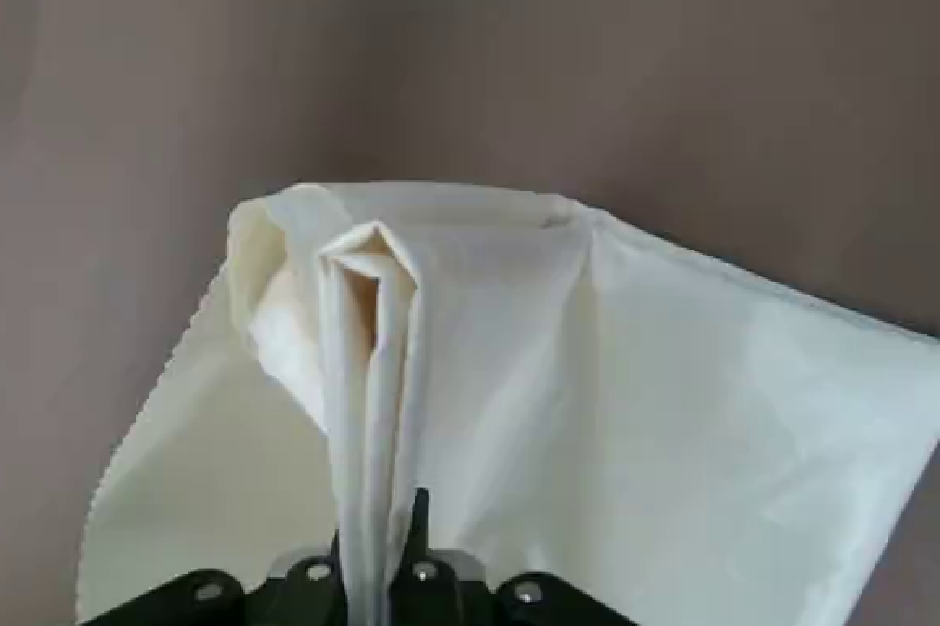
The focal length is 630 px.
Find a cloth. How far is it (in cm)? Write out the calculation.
Position in the image: (628, 417)
Edges: (167, 370), (887, 536)
Apparent size = √((887 - 167)² + (536 - 370)²) = 739 px
Physical size ≈ 34.5 cm
Distance = focal length × physical size / apparent size = 630 × 34.5 / 739 = 29.4 cm
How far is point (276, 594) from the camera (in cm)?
10.3
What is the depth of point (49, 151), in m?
0.35
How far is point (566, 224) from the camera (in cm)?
27.1
